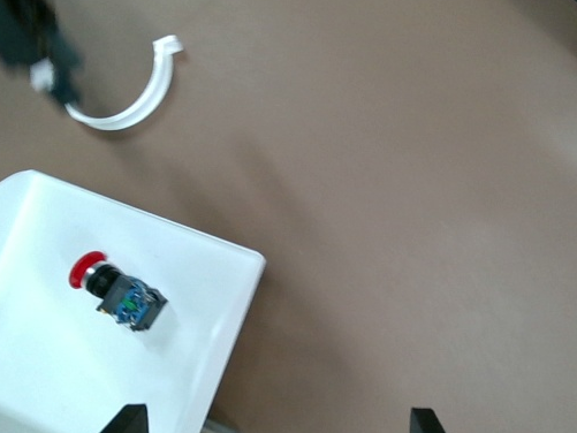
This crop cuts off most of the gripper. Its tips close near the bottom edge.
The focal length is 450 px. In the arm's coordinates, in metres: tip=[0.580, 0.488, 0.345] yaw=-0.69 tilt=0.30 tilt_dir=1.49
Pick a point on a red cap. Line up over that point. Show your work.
Red cap: pixel (93, 257)
Spot straight below the gripper: (355, 347)
Offset right in the picture ≈ -0.212 m
Offset up in the picture ≈ 0.091 m
Picture right, in the arm's axes = (cos(yaw), sin(yaw)) = (cos(-0.69), sin(-0.69)) = (0.771, -0.637)
Picture up, in the arm's axes = (-sin(yaw), cos(yaw)) = (0.637, 0.771)
Move = offset right × picture right + offset up × picture up = -0.212 × (0.771, -0.637) + 0.091 × (0.637, 0.771) = (-0.105, 0.205) m
New position = tip + move = (0.580, 0.488) + (-0.105, 0.205) = (0.475, 0.693) m
Distance to move = √((-0.105)² + 0.205²) = 0.230 m
Lined up already (within 0.02 m)? 0.230 ≥ 0.02, so no
